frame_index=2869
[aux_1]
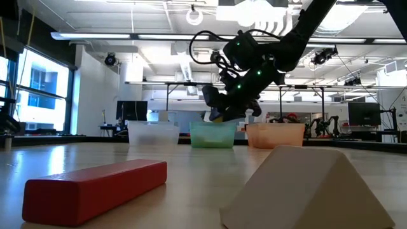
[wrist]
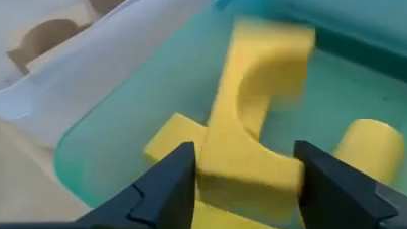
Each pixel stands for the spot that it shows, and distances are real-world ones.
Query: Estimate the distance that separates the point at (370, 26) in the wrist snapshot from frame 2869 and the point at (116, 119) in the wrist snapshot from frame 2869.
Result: 16 cm.
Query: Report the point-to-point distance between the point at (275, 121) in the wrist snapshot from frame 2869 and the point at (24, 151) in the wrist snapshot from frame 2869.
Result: 16 cm.
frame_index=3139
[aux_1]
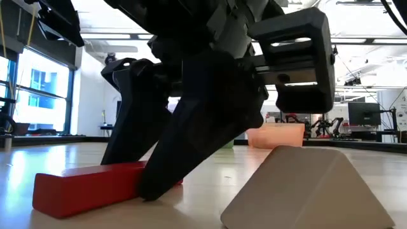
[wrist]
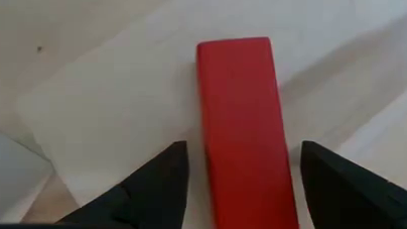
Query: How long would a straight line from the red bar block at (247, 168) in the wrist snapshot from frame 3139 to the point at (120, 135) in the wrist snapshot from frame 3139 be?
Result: 4 cm.
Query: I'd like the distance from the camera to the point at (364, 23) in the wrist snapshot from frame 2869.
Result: 20 cm.
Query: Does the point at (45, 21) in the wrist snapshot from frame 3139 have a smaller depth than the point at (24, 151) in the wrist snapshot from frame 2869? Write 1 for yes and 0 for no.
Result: 1
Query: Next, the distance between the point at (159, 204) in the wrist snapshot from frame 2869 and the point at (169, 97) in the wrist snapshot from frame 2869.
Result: 12 cm.
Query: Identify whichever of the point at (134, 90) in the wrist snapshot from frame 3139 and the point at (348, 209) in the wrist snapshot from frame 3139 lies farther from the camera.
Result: The point at (134, 90) in the wrist snapshot from frame 3139.
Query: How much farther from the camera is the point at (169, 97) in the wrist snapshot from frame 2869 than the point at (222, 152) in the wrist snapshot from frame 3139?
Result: 9 cm.
